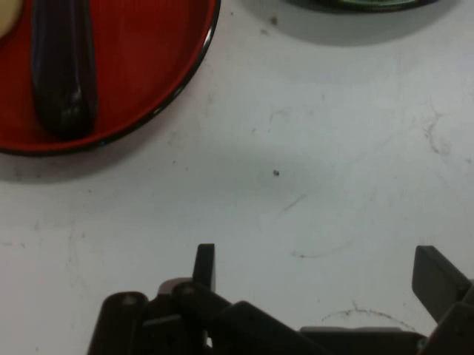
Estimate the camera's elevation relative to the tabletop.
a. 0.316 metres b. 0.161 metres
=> a. 0.316 metres
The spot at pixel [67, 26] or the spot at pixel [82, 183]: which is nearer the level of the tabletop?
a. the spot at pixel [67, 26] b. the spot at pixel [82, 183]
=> b. the spot at pixel [82, 183]
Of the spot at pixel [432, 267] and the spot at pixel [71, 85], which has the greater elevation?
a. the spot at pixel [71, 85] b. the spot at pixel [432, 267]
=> b. the spot at pixel [432, 267]
